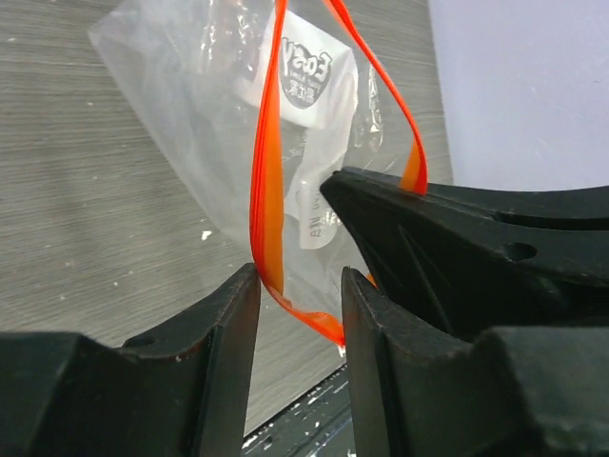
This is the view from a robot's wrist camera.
Question: Which is farther away in this picture, the point at (x=419, y=86) or the point at (x=120, y=139)?
Answer: The point at (x=419, y=86).

Question: Is the point at (x=99, y=268) nearer the camera than the point at (x=234, y=240) is? Yes or no?
Answer: Yes.

Question: what depth is the point at (x=108, y=218) at
Answer: 27.2 centimetres.

Question: How far into the scene is the point at (x=538, y=240), counting from the camera?
Answer: 11.5 centimetres.

Question: Checking: how far is the point at (x=120, y=139) from the point at (x=538, y=240)?
Answer: 27.8 centimetres.

